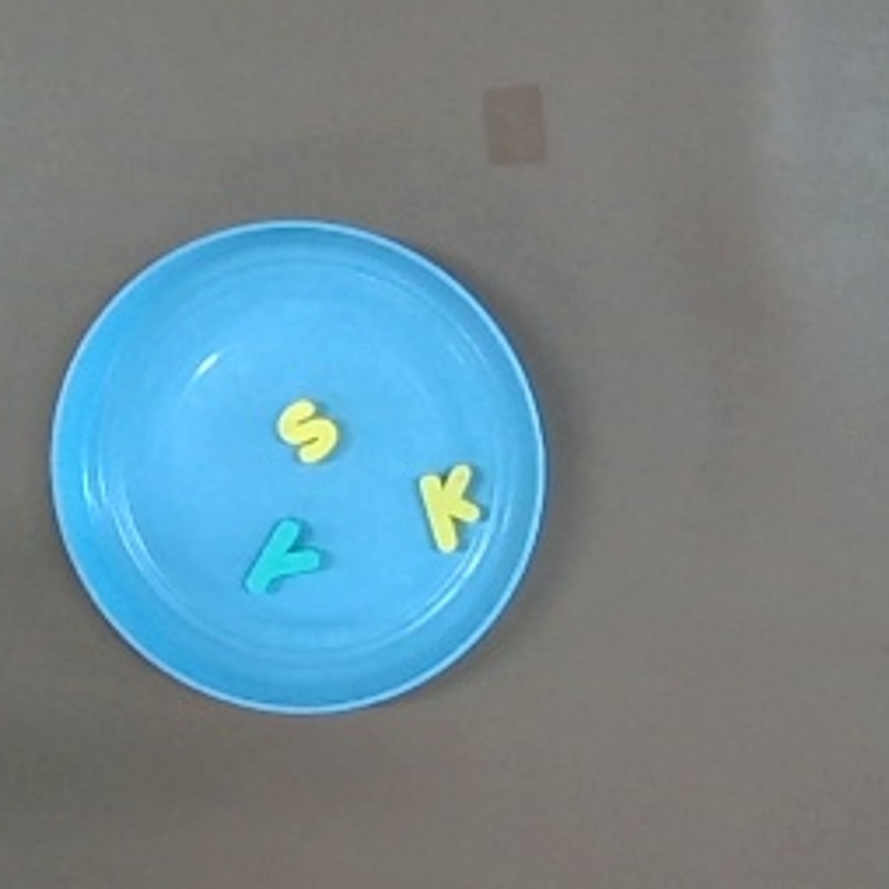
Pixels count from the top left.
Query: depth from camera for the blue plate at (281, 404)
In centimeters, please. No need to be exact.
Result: Estimated at 56 cm.
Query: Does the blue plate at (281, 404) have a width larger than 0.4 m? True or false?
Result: false
